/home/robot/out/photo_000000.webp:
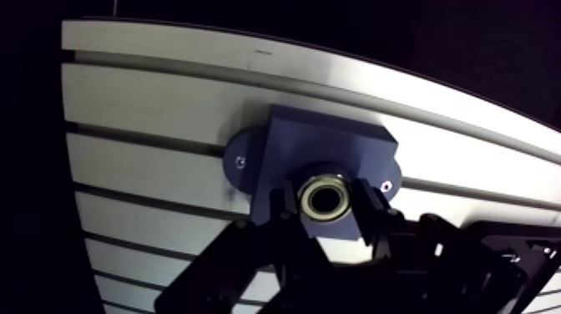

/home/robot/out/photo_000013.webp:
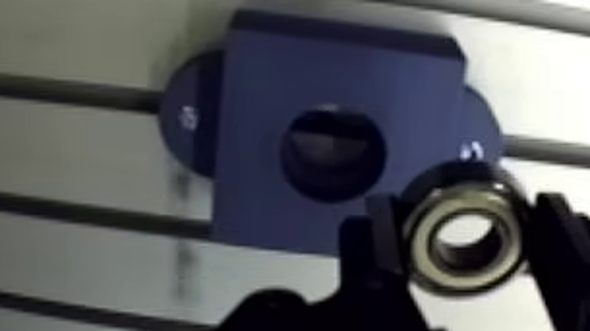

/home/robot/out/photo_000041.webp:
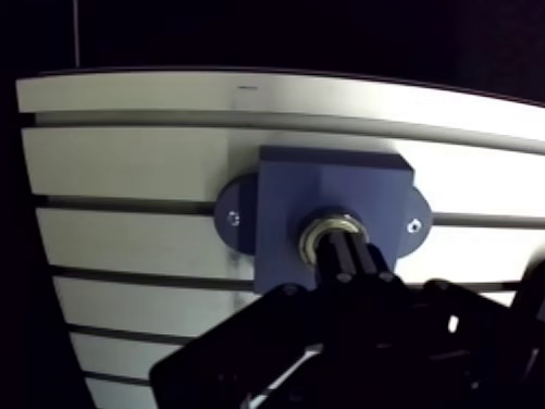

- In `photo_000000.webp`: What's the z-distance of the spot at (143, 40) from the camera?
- approximately 16.8 centimetres
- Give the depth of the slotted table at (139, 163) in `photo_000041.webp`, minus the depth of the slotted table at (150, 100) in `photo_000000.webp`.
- 3.0 centimetres
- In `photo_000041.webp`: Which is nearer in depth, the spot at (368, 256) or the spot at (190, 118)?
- the spot at (368, 256)
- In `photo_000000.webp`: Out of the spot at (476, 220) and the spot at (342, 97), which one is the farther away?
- the spot at (476, 220)
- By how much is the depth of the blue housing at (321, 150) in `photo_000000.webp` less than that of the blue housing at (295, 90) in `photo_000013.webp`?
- 5.5 centimetres
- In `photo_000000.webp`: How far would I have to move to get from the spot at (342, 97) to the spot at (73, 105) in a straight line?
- approximately 17.7 centimetres
